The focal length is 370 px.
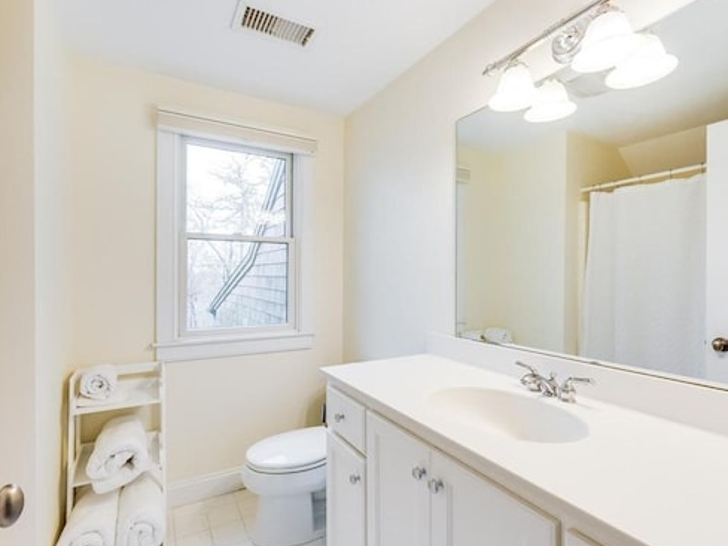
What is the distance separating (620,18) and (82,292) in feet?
7.63

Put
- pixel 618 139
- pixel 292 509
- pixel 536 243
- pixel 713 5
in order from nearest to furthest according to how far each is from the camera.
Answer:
1. pixel 713 5
2. pixel 618 139
3. pixel 536 243
4. pixel 292 509

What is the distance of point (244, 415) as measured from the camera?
214cm

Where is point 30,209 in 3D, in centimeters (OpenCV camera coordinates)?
(-107, -20, 110)

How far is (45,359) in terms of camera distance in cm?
121

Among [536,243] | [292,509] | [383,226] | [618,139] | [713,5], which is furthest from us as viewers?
[383,226]

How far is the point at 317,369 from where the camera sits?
7.87ft

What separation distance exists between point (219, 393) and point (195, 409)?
5.8 inches

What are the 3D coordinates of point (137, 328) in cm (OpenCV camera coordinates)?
(-120, 29, 186)

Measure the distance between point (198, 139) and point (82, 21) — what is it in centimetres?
69

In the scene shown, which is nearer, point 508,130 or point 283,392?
point 508,130

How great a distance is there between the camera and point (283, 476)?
1610 mm

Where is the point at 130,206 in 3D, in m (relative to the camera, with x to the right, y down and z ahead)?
(-1.23, -0.35, 1.84)

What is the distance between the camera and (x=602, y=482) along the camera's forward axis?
2.25 feet

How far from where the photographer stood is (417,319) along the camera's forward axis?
1.89 meters

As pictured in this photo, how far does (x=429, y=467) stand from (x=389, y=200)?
1459 millimetres

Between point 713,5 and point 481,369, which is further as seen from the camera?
point 481,369

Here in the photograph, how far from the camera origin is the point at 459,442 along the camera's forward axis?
2.74 feet

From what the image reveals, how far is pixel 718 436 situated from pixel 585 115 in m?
0.97

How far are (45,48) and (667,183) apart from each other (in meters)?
2.07

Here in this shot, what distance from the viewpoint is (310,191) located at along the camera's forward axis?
2381 millimetres

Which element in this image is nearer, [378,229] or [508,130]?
[508,130]

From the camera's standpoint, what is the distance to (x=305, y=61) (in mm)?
1859
